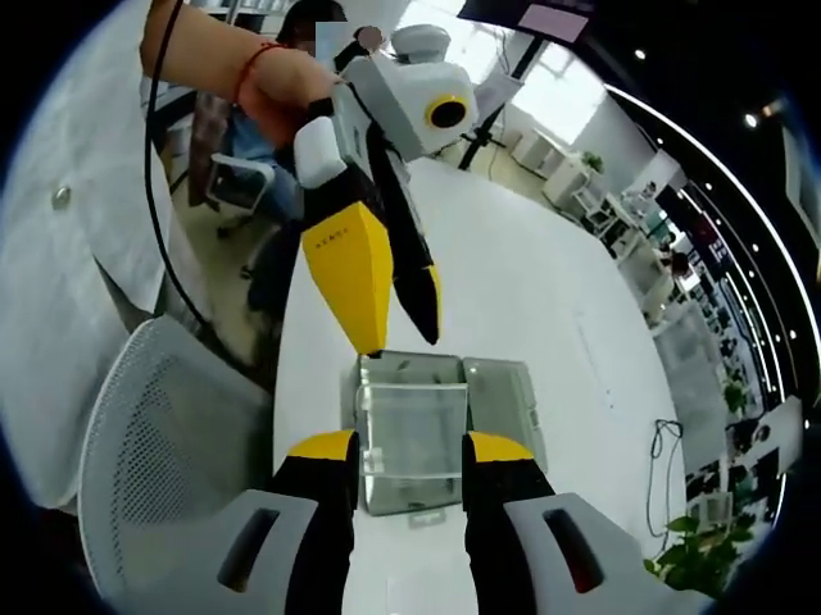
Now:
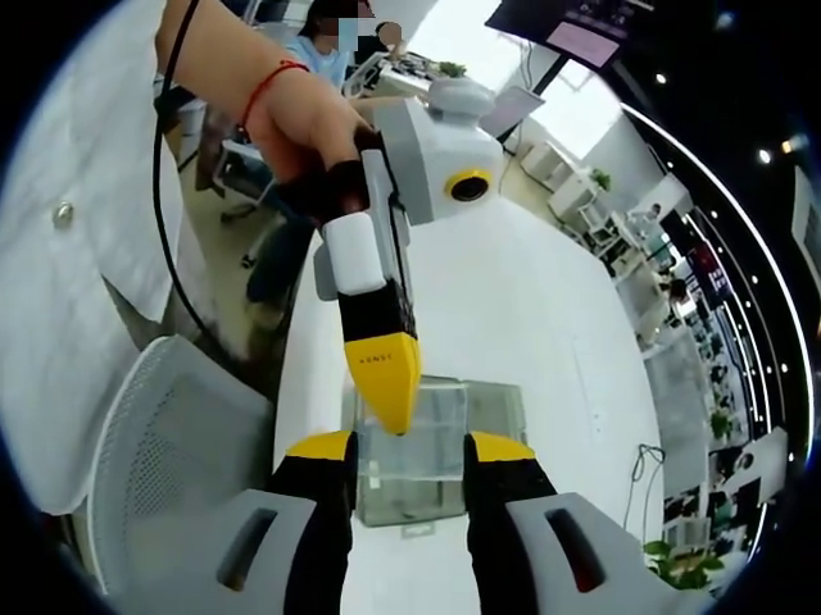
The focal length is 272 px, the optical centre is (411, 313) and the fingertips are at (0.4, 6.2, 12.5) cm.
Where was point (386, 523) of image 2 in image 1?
[392, 511]
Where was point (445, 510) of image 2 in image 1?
[454, 495]
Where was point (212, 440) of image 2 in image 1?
[205, 427]
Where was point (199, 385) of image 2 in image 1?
[189, 366]
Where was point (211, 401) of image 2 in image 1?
[201, 385]
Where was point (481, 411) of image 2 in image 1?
[486, 392]
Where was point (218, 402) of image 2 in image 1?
[210, 387]
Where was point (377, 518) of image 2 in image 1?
[382, 506]
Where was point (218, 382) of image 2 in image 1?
[210, 366]
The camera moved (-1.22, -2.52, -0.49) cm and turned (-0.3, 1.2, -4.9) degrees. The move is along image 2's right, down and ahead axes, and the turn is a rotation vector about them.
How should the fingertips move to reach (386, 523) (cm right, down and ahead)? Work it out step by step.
Same point in image 1: (392, 511)
Lens distortion: too large to triangulate
Depth by eye ~ 19.0 cm
Right of the camera ~ -2.2 cm
Down from the camera ~ 18.8 cm
From the fingertips = (right, down, depth) - fingertips = (-2.2, 18.8, 19.0) - (0.4, 6.2, 12.5) = (-2.6, 12.6, 6.5) cm
Between the fingers? no
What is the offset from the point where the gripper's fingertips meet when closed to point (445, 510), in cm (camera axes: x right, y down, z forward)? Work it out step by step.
Same point in image 1: (454, 495)
Lens distortion: too large to triangulate
Depth by eye ~ 22.7 cm
Right of the camera ~ 3.6 cm
Down from the camera ~ 20.5 cm
From the fingertips = (right, down, depth) - fingertips = (3.6, 20.5, 22.7) - (0.4, 6.2, 12.5) = (3.2, 14.3, 10.2) cm
Between the fingers? no
